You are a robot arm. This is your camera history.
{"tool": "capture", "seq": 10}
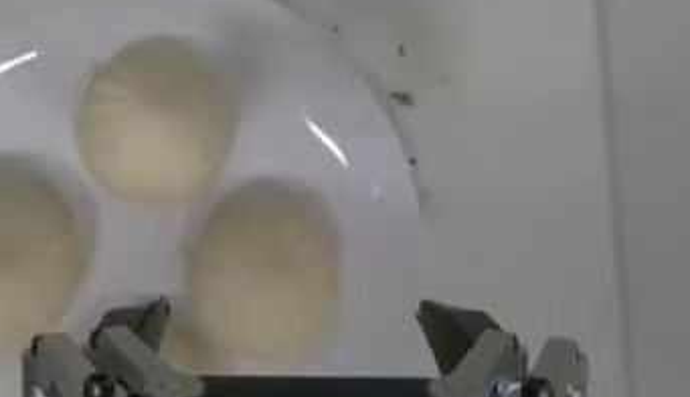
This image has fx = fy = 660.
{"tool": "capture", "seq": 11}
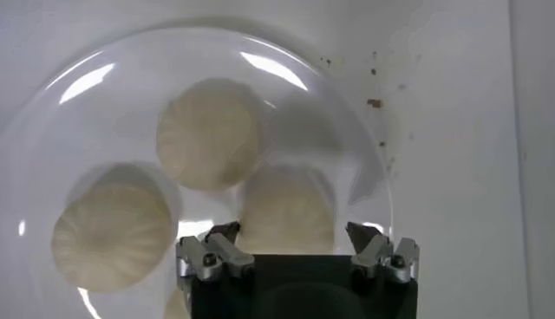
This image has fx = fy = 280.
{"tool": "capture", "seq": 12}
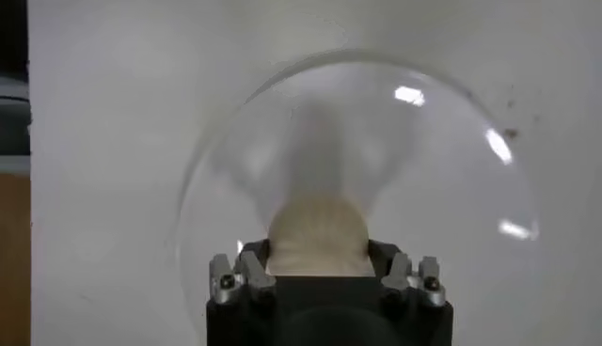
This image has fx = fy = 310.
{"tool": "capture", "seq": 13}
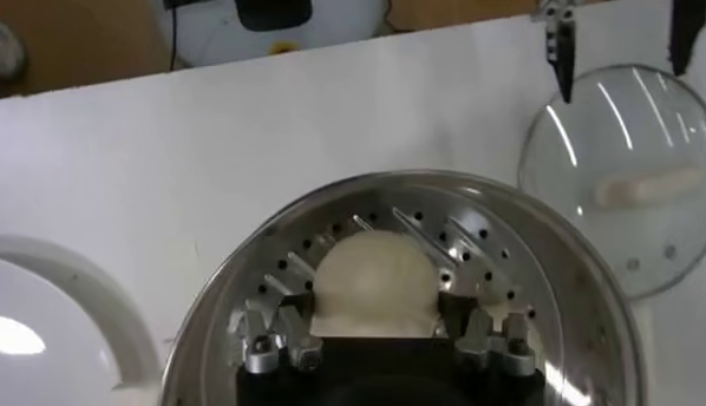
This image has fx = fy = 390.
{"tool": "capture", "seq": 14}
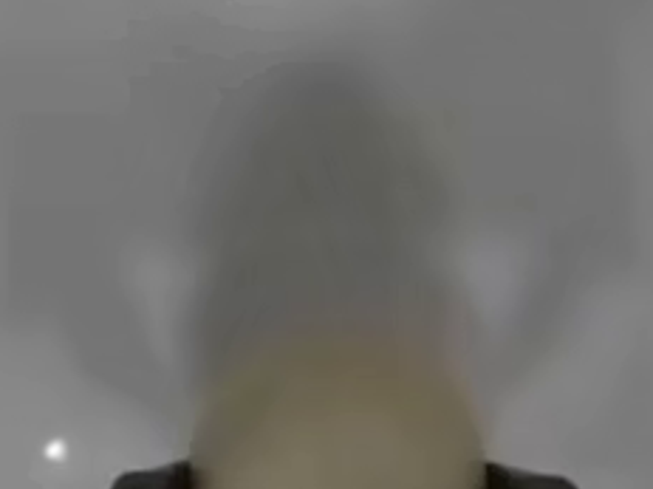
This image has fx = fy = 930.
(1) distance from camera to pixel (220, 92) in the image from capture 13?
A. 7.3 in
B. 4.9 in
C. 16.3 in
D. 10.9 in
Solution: C
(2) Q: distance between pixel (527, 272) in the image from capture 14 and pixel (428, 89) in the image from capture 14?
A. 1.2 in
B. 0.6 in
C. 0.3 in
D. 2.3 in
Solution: D
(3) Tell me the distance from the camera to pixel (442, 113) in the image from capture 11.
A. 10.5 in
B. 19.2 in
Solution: A
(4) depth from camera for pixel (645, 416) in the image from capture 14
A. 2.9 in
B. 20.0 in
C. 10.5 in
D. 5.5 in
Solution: C
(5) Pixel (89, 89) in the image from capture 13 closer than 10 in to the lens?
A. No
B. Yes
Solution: A
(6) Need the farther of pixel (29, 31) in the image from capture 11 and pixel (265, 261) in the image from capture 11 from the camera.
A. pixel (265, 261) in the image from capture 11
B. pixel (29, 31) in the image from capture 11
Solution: B
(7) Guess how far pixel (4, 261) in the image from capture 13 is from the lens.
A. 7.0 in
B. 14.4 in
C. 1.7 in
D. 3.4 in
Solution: B
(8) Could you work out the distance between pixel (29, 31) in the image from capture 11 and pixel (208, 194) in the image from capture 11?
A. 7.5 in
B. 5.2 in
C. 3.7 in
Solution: A
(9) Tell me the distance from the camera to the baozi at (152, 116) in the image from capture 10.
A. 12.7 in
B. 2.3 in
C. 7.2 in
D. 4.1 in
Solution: A
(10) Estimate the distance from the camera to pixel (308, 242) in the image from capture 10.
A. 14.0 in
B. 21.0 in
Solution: A
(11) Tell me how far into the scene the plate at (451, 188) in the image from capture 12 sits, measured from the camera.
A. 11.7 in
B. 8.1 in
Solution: A
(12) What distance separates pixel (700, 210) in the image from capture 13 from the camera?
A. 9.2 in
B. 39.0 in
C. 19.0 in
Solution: C
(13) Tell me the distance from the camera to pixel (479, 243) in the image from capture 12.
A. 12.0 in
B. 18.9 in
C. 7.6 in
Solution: A
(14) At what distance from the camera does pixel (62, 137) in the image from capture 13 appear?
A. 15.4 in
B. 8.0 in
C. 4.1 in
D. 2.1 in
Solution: A
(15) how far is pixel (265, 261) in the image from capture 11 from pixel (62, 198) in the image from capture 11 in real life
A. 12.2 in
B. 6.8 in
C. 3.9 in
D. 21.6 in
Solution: B
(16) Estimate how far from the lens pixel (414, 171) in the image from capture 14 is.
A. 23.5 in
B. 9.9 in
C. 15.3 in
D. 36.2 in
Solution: B
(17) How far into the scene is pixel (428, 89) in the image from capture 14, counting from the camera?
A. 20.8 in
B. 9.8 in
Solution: B
